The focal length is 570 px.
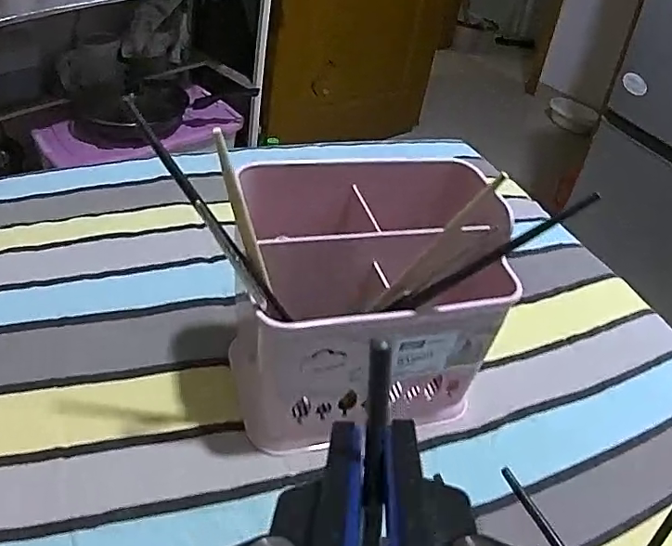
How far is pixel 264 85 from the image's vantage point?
1675 millimetres

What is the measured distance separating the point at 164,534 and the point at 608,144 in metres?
1.257

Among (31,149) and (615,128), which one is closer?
(615,128)

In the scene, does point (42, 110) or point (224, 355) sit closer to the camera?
point (224, 355)

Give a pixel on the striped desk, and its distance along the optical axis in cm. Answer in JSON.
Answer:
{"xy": [5, 357], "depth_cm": 34.3}

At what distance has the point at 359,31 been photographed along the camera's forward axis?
181.1 cm

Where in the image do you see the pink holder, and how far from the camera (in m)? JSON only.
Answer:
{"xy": [379, 295], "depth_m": 0.311}

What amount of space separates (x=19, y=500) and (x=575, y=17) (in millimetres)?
3241

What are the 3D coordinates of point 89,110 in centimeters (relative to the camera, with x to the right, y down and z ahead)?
(-64.3, -42.4, 134.8)

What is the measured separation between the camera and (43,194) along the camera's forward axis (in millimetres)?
518

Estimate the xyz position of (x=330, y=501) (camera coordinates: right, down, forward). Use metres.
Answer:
(-0.001, 0.038, 0.090)

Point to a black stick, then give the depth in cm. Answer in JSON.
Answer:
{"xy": [379, 386], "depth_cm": 11.3}

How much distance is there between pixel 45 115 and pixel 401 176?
1402 millimetres

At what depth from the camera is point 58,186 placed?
20.94 inches

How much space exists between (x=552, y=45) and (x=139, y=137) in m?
2.492

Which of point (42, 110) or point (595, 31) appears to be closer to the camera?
point (42, 110)

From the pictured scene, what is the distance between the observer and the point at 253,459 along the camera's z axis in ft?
1.059

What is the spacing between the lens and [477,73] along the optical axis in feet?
10.440

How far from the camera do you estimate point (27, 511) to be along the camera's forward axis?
0.268 metres

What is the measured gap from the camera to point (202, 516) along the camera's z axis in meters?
0.287
